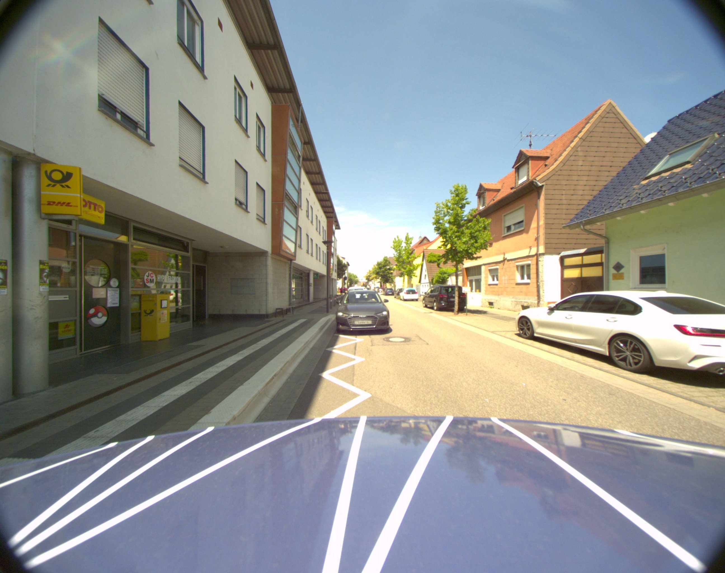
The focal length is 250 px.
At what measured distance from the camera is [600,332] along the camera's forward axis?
5.12 meters

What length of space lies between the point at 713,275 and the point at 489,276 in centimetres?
1159

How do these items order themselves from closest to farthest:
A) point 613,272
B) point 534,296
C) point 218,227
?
point 218,227
point 613,272
point 534,296

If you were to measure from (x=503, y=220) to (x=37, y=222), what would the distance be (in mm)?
19089

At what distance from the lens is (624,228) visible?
9.13 metres

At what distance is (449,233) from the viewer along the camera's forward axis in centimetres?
1403

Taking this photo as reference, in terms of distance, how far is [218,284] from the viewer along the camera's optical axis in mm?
11387

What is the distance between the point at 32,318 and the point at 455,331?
34.5 feet

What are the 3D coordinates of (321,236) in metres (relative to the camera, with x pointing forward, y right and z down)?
(26.68, -4.46, -5.48)

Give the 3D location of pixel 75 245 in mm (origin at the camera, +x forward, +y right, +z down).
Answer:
(5028, -5689, -871)

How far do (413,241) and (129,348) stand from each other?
30.1 meters

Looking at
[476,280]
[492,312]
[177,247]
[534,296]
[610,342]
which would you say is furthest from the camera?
[476,280]

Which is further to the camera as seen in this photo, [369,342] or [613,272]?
[613,272]

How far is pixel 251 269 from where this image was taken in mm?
11401

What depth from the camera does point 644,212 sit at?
7.79 m

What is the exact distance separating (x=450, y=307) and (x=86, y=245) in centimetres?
1529

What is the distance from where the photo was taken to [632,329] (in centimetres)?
455

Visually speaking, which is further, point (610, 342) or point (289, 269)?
point (289, 269)

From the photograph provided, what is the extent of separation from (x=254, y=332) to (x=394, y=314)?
9.33 meters

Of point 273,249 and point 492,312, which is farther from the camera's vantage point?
point 492,312

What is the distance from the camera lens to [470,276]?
2183cm

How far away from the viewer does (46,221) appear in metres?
3.28

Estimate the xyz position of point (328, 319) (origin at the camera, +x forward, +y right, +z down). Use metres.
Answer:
(12.48, -1.74, 1.47)
